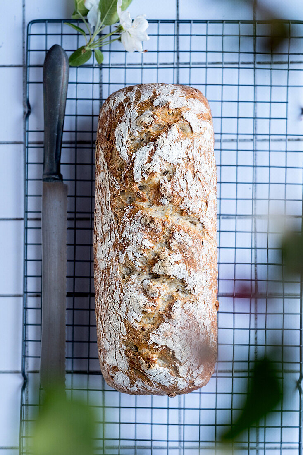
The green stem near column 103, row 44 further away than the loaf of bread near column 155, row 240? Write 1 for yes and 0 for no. 1
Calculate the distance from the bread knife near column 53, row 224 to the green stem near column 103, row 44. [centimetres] 18.6 centimetres.
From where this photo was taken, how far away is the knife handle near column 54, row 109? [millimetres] 492 millimetres.
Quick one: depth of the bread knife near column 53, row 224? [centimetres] 49.5 centimetres.
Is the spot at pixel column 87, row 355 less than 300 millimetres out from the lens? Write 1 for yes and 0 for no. 0
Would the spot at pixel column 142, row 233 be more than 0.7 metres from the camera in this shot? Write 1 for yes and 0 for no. 0
